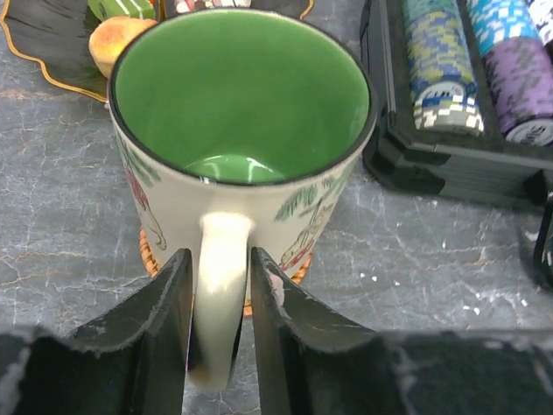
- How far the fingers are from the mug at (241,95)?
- 3.7 inches
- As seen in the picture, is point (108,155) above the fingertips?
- yes
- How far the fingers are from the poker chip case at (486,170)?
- 7.0 inches
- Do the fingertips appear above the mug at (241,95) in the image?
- no
